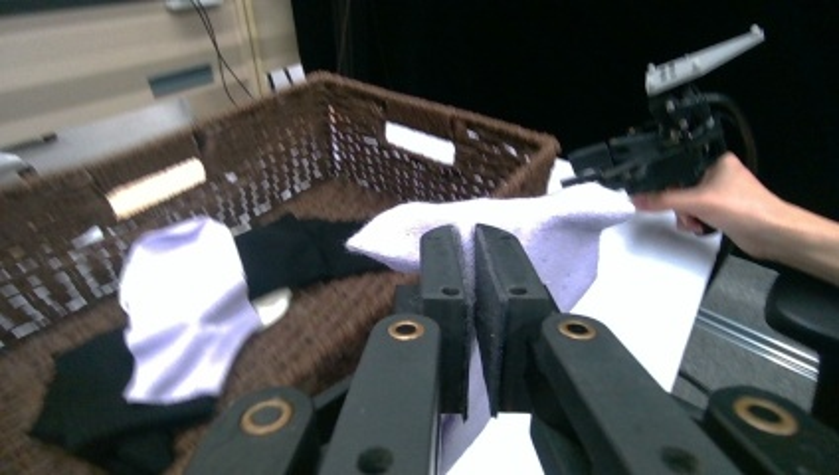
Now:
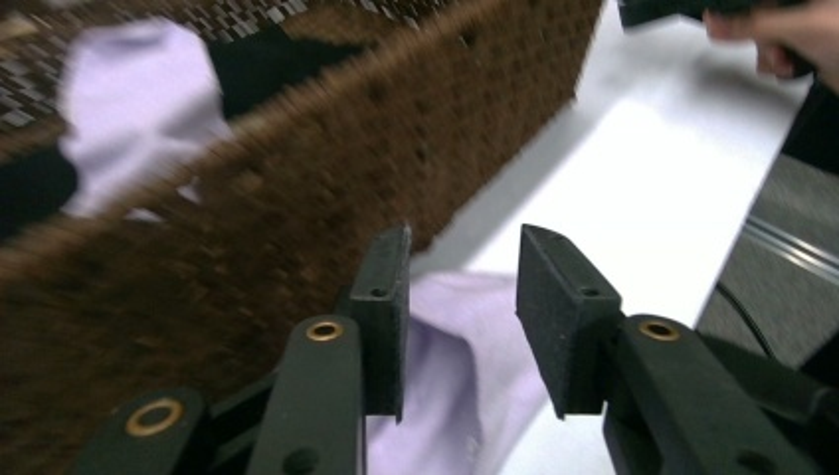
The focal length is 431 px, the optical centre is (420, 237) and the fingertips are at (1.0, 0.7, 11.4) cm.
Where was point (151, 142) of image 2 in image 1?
[193, 329]
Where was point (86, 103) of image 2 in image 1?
[138, 294]
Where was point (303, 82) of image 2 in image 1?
[313, 261]
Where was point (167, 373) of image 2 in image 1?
out of view
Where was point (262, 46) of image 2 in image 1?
[275, 230]
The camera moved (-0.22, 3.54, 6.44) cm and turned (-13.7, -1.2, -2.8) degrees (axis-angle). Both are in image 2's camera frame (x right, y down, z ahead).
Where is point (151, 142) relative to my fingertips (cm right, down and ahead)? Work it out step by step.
In image 1: (193, 329)
Lens distortion: small
Corrected for the turn = (193, 329) rotated by (13.7, 1.2, 2.8) degrees = (207, 214)
Parallax in y = 214 − 142 = 72 px
Pixels from centre = 214 − 237 = -23 px
Depth = (focal length × move down − pixels from centre × move ahead) / parallax = (431 × 3.54 − (-23) × 6.44) / 72 = (1525.74 − (-148.12)) / 72 = 1673.86 / 72 = 23.2 cm
Right of the camera ≈ -14.6 cm
Down from the camera ≈ -5.2 cm
Offset = (right, down, depth) − fingertips = (-14.6, -5.2, 23.2) − (1.0, 0.7, 11.4) = (-15.6, -5.9, 11.8) cm
Would the fingertips close on that exact spot? no
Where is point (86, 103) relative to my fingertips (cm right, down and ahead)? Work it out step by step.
In image 1: (138, 294)
Lens distortion: small
Corrected for the turn = (138, 294) rotated by (13.7, 1.2, 2.8) degrees = (151, 177)
Parallax in y = 177 − 103 = 74 px
Pixels from centre = 177 − 237 = -60 px
Depth = (focal length × move down − pixels from centre × move ahead) / parallax = (431 × 3.54 − (-60) × 6.44) / 74 = (1525.74 − (-386.4)) / 74 = 1912.14 / 74 = 25.8 cm
Right of the camera ≈ -20.2 cm
Down from the camera ≈ -8.2 cm
Offset = (right, down, depth) − fingertips = (-20.2, -8.2, 25.8) − (1.0, 0.7, 11.4) = (-21.2, -8.9, 14.4) cm
Would the fingertips close on that exact spot? no
